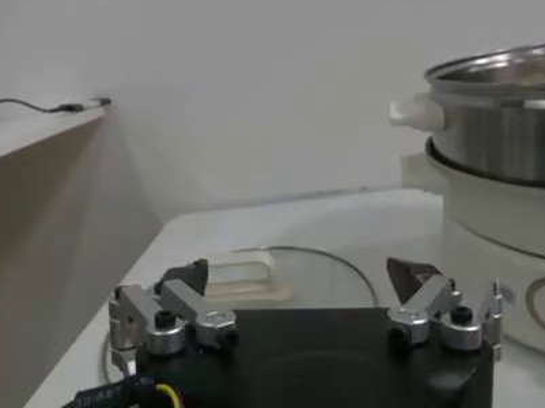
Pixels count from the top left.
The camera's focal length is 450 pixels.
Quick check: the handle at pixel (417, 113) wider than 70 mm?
no
